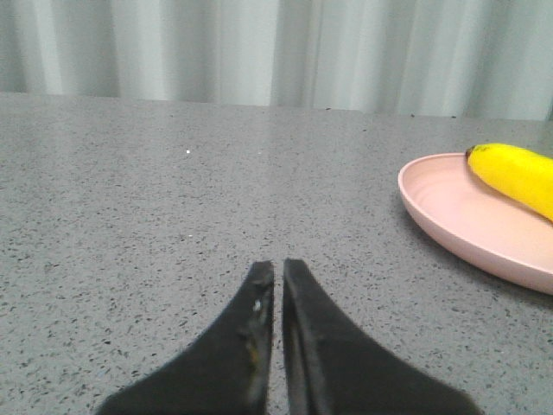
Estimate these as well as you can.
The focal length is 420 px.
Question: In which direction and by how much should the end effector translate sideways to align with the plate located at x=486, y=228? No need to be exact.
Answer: right: 16 cm

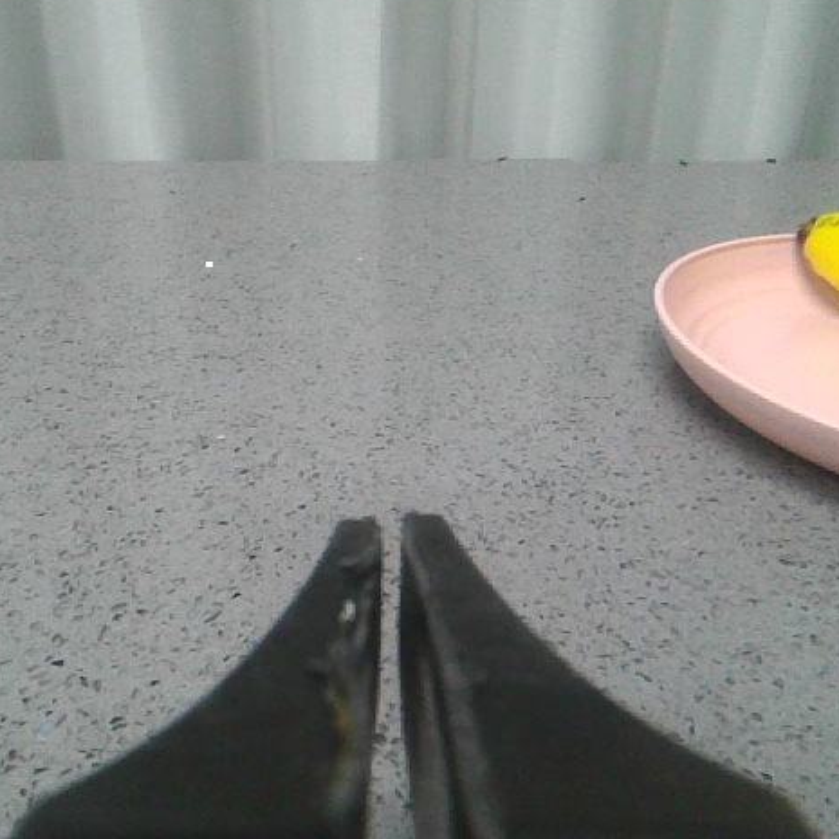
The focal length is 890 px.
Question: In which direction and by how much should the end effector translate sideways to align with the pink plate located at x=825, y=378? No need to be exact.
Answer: right: 16 cm

